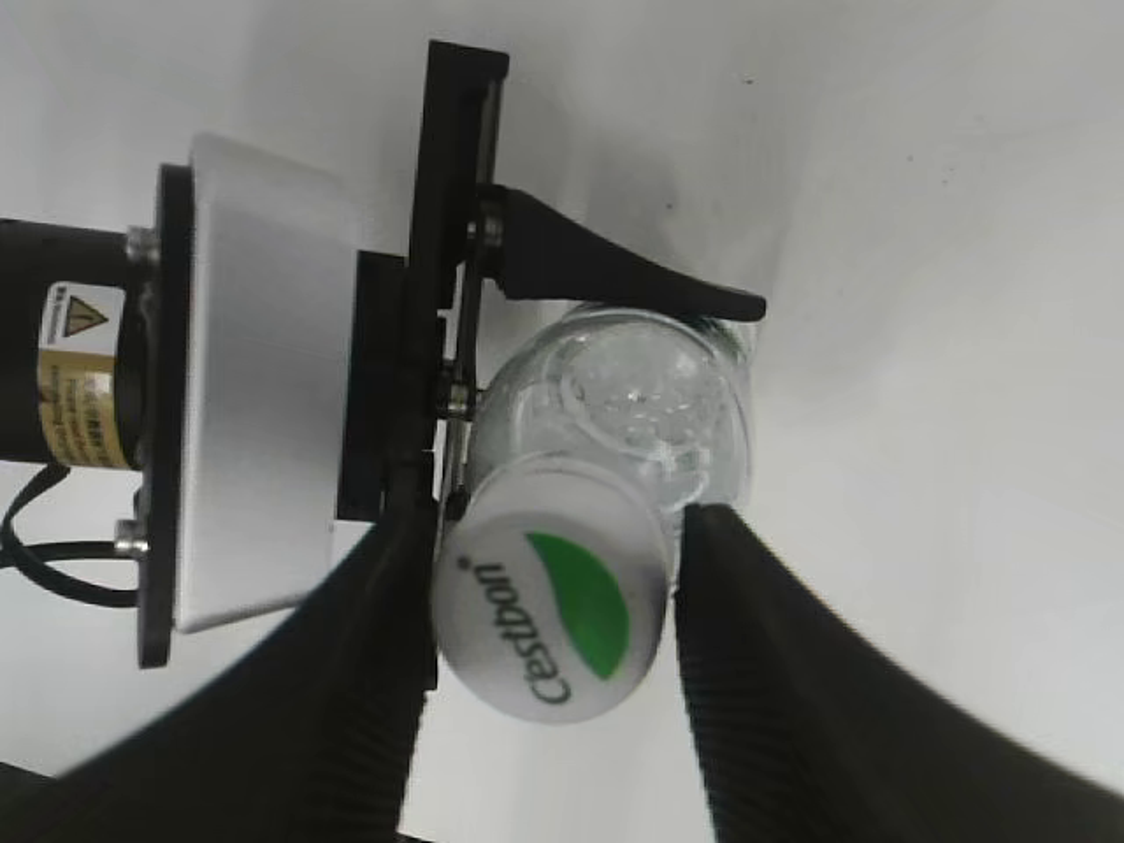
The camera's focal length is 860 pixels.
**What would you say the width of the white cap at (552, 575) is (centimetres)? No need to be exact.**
My estimate is 3 centimetres.

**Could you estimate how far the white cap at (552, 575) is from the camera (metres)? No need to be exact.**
I'd say 0.10 metres.

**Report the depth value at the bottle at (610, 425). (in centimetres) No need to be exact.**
The camera is 17 centimetres from the bottle at (610, 425).

